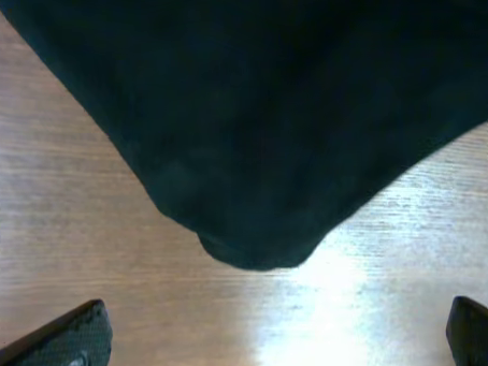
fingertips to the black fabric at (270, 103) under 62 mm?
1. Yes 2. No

2. No

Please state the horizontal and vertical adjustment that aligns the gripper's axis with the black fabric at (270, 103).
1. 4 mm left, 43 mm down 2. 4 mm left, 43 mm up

2. 4 mm left, 43 mm up

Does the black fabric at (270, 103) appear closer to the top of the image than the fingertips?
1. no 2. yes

2. yes

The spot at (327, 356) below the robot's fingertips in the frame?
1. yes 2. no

1. yes

